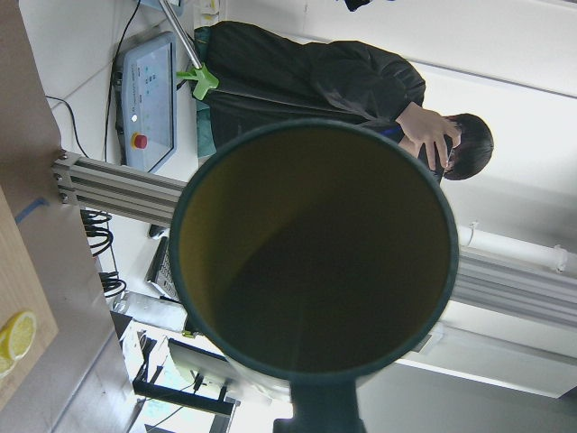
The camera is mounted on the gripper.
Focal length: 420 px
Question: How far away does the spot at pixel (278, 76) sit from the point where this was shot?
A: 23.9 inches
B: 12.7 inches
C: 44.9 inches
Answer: C

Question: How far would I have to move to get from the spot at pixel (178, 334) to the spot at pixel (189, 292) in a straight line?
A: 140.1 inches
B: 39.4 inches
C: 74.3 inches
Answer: B

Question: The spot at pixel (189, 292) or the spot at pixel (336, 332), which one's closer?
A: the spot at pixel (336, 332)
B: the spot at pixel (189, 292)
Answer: B

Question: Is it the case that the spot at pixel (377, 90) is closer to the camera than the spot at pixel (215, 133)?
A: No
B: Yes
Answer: B

